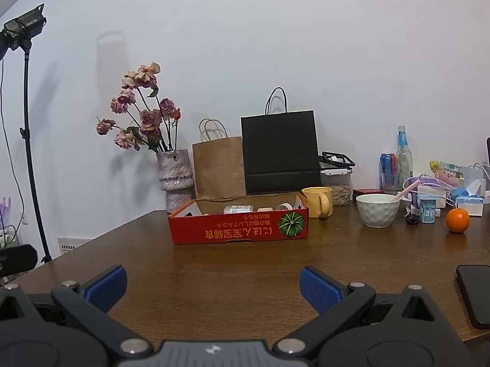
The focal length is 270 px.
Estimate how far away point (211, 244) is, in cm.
62.7
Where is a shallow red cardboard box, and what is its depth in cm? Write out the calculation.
Pixel: (200, 221)
Edge pixels: (169, 225), (307, 214)
Apparent span = sqrt((307 - 169)^2 + (225 - 214)^2) = 138 px
Physical span ≈ 32.5 cm
Depth = focal length * physical span / apparent span = 270 * 32.5 / 138 = 63.6 cm
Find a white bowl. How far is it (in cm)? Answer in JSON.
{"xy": [378, 208], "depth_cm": 54.7}
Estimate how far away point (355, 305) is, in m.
0.07
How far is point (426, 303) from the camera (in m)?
0.06
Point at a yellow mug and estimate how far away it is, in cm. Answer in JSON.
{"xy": [320, 200], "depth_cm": 71.4}
